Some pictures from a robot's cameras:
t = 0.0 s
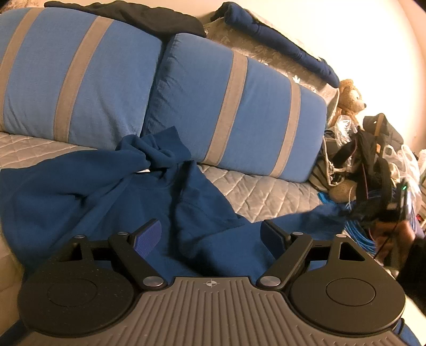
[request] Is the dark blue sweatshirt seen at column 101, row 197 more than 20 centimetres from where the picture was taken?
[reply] Yes
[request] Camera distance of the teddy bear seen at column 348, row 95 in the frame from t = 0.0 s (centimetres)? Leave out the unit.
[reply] 77.2
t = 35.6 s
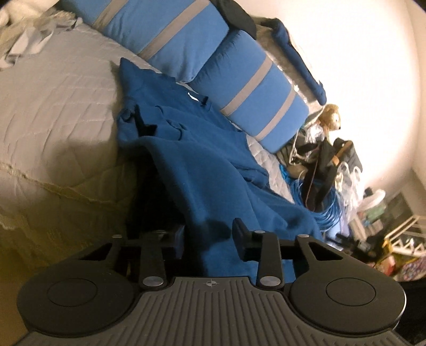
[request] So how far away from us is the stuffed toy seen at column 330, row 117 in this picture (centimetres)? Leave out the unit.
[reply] 112.0
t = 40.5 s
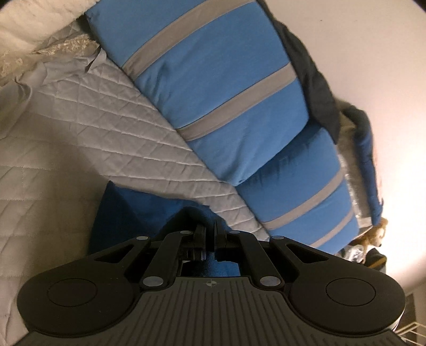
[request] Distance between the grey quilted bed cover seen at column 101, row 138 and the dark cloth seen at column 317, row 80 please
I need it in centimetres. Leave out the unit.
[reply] 55.0
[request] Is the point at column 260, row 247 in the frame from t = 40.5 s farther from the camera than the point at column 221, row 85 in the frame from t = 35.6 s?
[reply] No
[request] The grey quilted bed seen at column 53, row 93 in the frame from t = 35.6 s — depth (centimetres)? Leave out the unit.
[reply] 21.1
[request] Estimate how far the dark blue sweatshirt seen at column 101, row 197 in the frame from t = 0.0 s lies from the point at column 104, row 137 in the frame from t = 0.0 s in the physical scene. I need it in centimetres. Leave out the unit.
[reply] 19.6
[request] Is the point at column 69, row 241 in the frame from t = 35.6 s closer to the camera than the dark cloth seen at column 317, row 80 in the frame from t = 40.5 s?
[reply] Yes
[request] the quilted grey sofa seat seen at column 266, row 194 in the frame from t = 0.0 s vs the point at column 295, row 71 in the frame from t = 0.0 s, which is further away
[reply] point at column 295, row 71 in the frame from t = 0.0 s
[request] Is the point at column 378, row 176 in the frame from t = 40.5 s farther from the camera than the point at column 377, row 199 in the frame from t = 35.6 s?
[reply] No
